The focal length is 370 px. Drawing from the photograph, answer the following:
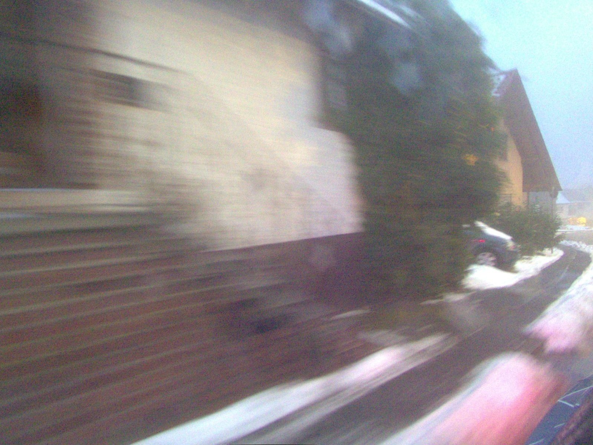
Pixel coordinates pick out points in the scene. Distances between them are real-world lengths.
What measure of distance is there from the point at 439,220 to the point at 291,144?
2.81 meters

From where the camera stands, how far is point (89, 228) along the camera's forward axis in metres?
1.94

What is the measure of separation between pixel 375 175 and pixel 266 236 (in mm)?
1929

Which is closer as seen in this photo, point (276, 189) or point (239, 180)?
point (239, 180)

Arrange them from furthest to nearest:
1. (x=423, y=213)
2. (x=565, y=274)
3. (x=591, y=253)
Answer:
1. (x=591, y=253)
2. (x=565, y=274)
3. (x=423, y=213)

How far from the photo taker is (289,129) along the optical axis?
455 cm

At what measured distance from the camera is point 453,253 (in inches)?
277

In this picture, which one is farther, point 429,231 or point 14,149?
point 429,231

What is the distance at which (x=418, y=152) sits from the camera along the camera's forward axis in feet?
18.1

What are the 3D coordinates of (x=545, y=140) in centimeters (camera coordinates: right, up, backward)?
(1179, 375, -1820)

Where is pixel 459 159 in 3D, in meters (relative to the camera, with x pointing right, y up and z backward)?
(2.47, 0.92, -5.73)

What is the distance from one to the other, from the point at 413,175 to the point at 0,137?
4861 mm

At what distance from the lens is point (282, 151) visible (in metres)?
4.50

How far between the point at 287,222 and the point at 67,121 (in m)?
2.51

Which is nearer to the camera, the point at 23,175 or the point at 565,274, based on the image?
the point at 23,175

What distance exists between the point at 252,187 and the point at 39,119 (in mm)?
2187

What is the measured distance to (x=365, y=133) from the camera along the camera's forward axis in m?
5.33

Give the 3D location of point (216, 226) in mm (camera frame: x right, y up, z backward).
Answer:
(-853, -40, -3873)

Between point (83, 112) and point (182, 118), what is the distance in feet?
2.88

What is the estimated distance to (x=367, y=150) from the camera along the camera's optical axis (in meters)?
5.31

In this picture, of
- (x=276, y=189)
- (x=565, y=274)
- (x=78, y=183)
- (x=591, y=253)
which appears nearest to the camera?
(x=78, y=183)

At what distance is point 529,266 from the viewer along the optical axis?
10866mm

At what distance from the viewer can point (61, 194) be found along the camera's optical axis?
285cm
